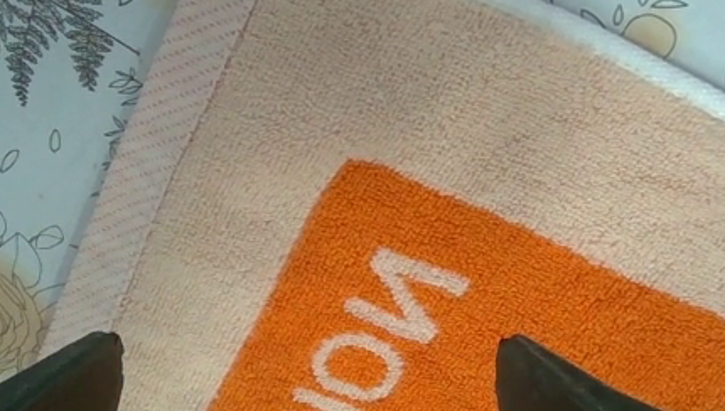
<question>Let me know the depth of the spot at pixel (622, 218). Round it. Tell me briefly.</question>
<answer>Roughly 20 cm.</answer>
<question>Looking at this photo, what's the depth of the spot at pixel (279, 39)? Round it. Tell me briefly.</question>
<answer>Around 18 cm.</answer>
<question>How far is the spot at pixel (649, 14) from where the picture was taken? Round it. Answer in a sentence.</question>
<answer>I'd say 18 cm.</answer>
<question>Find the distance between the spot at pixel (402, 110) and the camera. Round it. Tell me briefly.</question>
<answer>Estimated at 19 cm.</answer>
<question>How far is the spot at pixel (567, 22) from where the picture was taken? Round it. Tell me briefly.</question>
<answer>Roughly 18 cm from the viewpoint.</answer>
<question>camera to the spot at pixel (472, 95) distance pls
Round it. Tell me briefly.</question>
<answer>Depth: 18 cm.</answer>
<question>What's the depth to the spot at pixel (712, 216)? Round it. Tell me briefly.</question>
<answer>Around 19 cm.</answer>
